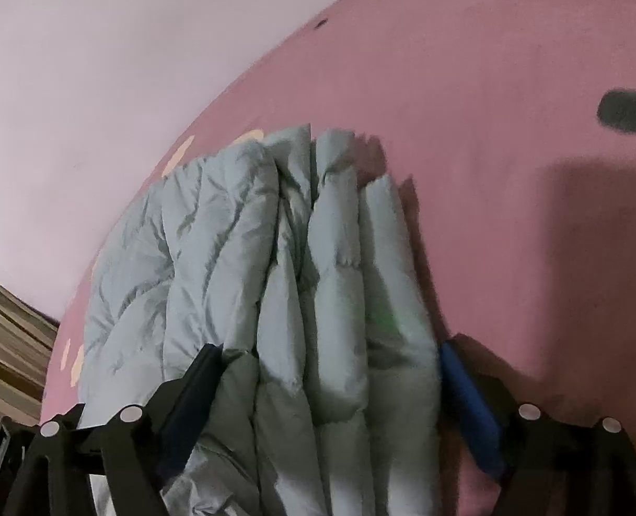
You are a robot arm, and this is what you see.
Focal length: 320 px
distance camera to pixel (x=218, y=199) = 15.4 cm.
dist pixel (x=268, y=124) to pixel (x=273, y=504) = 35.0 cm.
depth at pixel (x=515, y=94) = 13.8 cm.
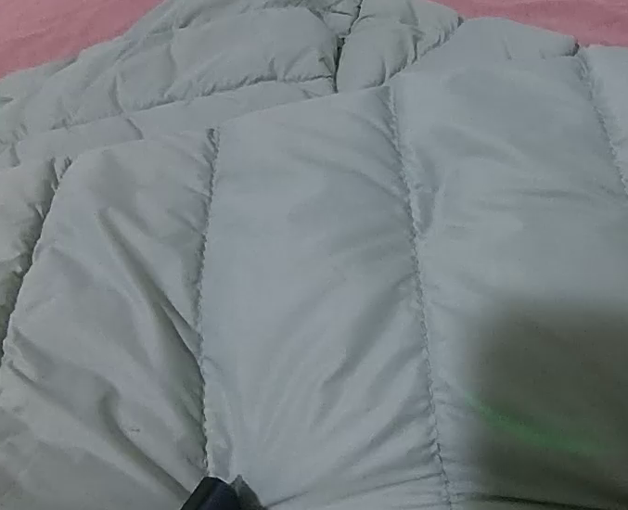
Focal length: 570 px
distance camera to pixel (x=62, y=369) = 13.1 cm.
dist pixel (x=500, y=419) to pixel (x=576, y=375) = 1.7 cm.
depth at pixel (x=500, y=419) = 9.7 cm.
